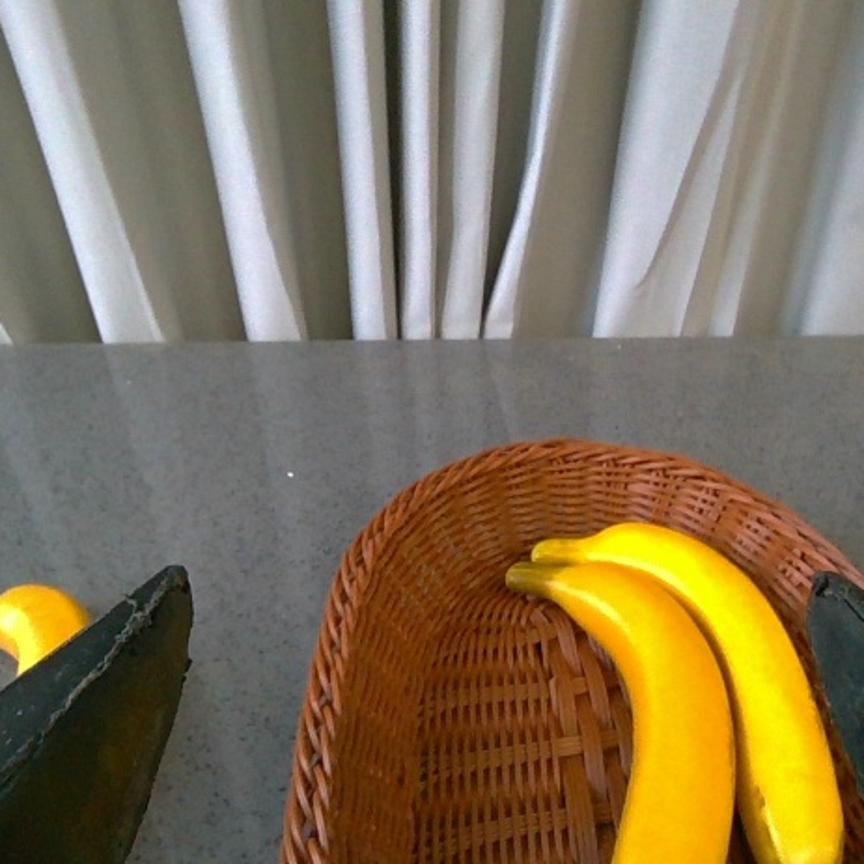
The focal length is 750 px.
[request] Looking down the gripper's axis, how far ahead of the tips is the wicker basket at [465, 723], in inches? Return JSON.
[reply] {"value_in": 5.7}
